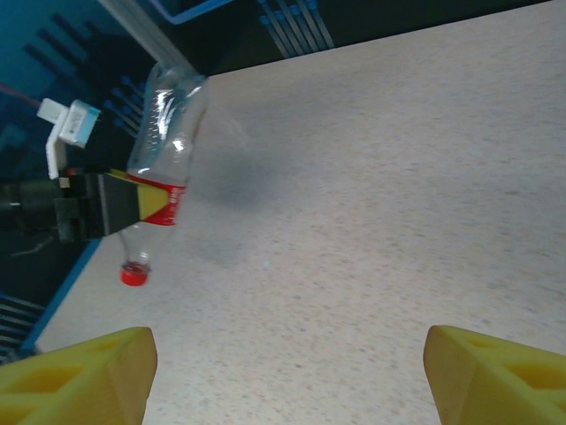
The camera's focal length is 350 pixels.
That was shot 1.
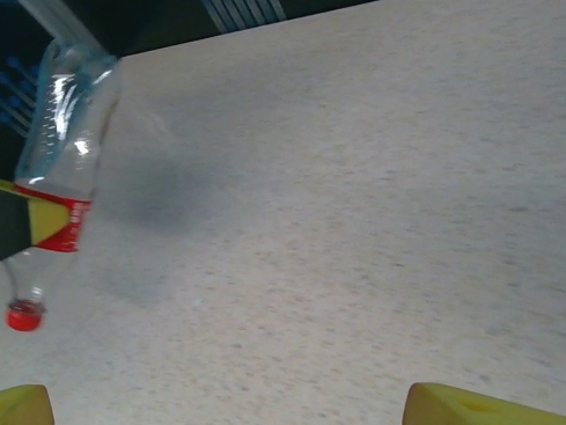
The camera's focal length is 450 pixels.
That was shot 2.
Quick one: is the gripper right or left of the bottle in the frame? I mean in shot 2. right
